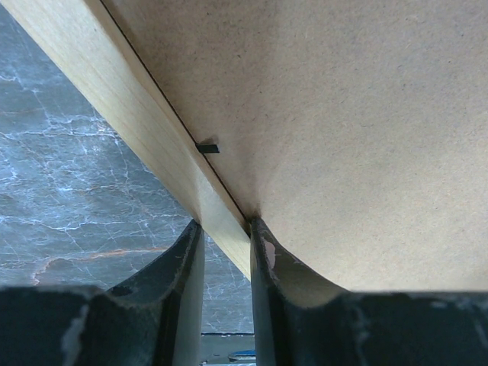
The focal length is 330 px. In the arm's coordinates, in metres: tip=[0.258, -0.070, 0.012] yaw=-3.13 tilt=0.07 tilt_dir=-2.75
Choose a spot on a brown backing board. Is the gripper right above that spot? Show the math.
Brown backing board: at (368, 102)
Where the gripper would land: (227, 225)
Error right in the picture ≈ 0.047 m
Error up in the picture ≈ 0.061 m
Picture right, in the arm's axes = (cos(yaw), sin(yaw)) = (cos(-3.13), sin(-3.13)) = (-1.000, -0.012)
Picture up, in the arm's axes = (-sin(yaw), cos(yaw)) = (0.012, -1.000)
Move = error right · picture right + error up · picture up = 0.047 · (-1.000, -0.012) + 0.061 · (0.012, -1.000) = (-0.046, -0.062) m
Target = tip + move = (0.258, -0.070) + (-0.046, -0.062) = (0.212, -0.132) m
Length of the move = √((-0.046)² + (-0.062)²) = 0.077 m
Lined up (within 0.02 m)? 0.077 ≥ 0.02, so no
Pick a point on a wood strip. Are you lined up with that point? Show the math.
Wood strip: at (72, 28)
Where the gripper would land: (227, 225)
Error right in the picture ≈ -0.037 m
Error up in the picture ≈ 0.089 m
Picture right, in the arm's axes = (cos(yaw), sin(yaw)) = (cos(-3.13), sin(-3.13)) = (-1.000, -0.012)
Picture up, in the arm's axes = (-sin(yaw), cos(yaw)) = (0.012, -1.000)
Move = error right · picture right + error up · picture up = -0.037 · (-1.000, -0.012) + 0.089 · (0.012, -1.000) = (0.038, -0.089) m
Target = tip + move = (0.258, -0.070) + (0.038, -0.089) = (0.296, -0.159) m
Length of the move = √(0.038² + (-0.089)²) = 0.097 m
Lined up (within 0.02 m)? 0.097 ≥ 0.02, so no
